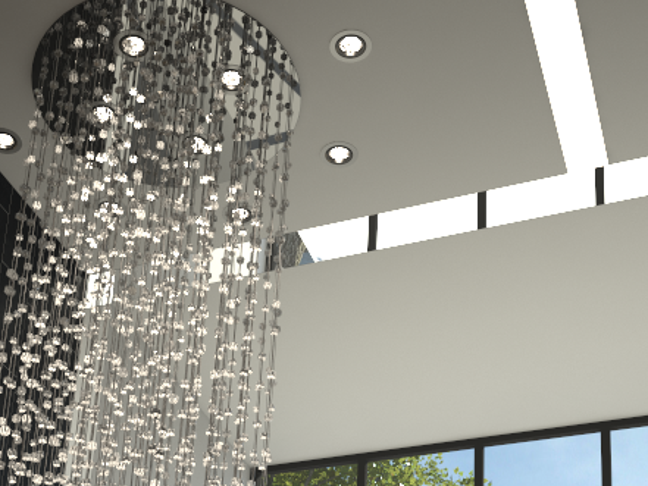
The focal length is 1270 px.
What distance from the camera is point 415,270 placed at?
304 inches

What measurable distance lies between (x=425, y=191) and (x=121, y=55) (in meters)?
1.76

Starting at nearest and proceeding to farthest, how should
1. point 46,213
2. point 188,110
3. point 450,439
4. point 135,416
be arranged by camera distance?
point 135,416 → point 46,213 → point 188,110 → point 450,439

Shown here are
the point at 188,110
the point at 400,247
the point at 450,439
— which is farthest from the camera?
the point at 450,439

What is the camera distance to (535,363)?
8.47 meters

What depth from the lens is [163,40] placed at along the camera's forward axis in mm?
6364

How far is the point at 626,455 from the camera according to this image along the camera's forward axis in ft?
29.0

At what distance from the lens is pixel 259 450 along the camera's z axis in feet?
31.3

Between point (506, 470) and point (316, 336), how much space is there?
6.03ft

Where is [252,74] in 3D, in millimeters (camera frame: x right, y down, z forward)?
(-351, -755, 6521)

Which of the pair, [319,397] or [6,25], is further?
[319,397]

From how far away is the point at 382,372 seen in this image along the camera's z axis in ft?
28.3

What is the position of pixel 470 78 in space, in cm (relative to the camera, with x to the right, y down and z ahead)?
(67, -71, 654)

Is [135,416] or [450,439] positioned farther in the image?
[450,439]

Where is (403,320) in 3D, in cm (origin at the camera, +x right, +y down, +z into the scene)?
(49, 47, 814)

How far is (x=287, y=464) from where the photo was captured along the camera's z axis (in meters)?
9.69

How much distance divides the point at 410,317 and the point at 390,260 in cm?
59

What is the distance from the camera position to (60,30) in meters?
6.32

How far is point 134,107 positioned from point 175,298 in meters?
1.42

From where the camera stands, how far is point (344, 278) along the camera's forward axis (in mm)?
7797

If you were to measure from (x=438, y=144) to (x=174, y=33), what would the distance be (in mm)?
1449

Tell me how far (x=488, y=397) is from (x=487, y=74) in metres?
2.93
